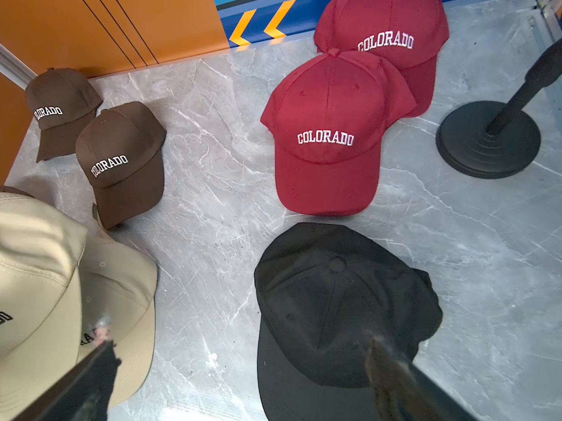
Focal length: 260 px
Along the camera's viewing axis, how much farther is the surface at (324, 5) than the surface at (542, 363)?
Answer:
21.6 cm
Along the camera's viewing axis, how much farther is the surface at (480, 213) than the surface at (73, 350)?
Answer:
13.5 cm
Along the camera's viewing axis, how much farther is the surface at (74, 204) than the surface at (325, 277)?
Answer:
21.9 cm
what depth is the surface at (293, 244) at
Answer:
35.3 cm
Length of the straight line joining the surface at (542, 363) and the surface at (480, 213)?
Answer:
16.6 cm
